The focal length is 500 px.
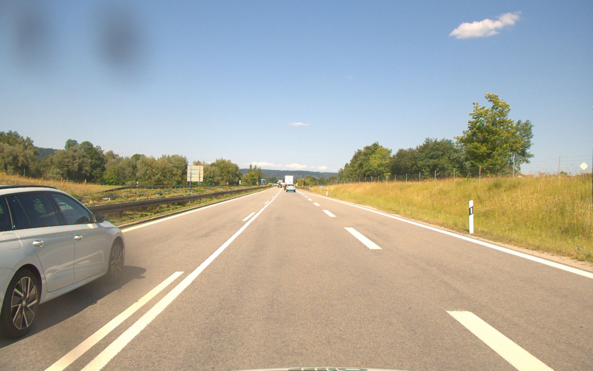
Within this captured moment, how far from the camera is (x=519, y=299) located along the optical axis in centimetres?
678

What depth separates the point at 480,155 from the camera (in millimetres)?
41087

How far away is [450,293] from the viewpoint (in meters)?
7.08

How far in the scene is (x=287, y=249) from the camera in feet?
38.3

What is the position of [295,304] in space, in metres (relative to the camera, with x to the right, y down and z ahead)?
(-0.07, 1.48, 6.37)

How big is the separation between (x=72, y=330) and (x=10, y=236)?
1.15 m

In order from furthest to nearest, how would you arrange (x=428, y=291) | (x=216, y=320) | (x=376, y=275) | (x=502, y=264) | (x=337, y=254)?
(x=337, y=254) → (x=502, y=264) → (x=376, y=275) → (x=428, y=291) → (x=216, y=320)

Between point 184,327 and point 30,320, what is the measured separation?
1.59 m

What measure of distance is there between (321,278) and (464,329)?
2903 millimetres

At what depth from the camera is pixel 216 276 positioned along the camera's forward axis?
8.26 metres

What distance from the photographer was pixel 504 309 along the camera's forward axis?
6.27 meters

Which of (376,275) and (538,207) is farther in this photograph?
(538,207)

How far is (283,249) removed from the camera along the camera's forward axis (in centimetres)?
1171

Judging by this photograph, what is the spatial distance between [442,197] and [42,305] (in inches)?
1178

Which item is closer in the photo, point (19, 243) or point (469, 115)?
point (19, 243)

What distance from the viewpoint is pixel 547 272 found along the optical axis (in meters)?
8.89

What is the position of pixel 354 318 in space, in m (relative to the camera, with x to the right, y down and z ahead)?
(0.60, 1.49, 5.71)

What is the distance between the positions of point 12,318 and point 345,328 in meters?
3.25

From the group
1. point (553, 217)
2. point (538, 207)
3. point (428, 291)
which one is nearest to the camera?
point (428, 291)

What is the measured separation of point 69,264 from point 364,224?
14.0 m

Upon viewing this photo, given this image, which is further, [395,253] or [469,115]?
[469,115]

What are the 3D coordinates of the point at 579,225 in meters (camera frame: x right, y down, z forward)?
(9.30, 1.37, 16.67)

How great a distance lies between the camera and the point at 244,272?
342 inches
